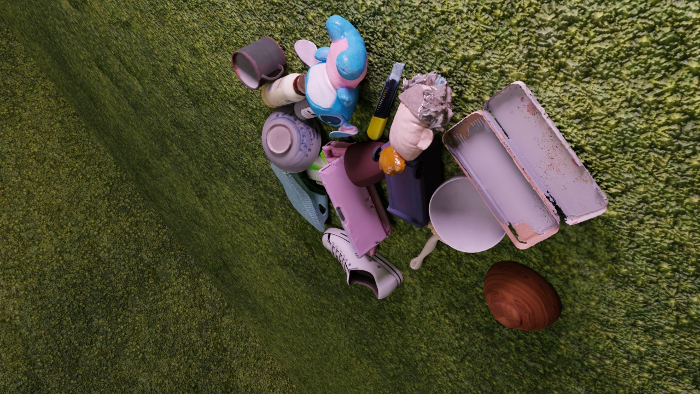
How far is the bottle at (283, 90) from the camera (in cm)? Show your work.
Opposite edges: (263, 85), (304, 74)
Actual span ≈ 8.9 cm
Span in pixels = √((304 - 263)² + (85 - 74)²) = 42 px
Focal length ≈ 500 px
Depth = focal length × actual span / span in pixels = 500 × 8.9 / 42 = 106.0 cm
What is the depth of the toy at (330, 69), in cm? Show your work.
Opposite edges: (328, 18), (353, 135)
Actual span ≈ 21.0 cm
Span in pixels = √((353 - 328)² + (135 - 18)²) = 120 px
Depth = focal length × actual span / span in pixels = 500 × 21.0 / 120 = 87.5 cm
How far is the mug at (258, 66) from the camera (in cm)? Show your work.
Opposite edges: (236, 74), (283, 50)
Actual span ≈ 10.8 cm
Span in pixels = √((283 - 236)² + (74 - 50)²) = 53 px
Depth = focal length × actual span / span in pixels = 500 × 10.8 / 53 = 101.9 cm
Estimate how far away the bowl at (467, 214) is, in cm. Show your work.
Opposite edges: (443, 183), (488, 249)
Actual span ≈ 13.4 cm
Span in pixels = √((488 - 443)² + (249 - 183)²) = 80 px
Depth = focal length × actual span / span in pixels = 500 × 13.4 / 80 = 83.8 cm
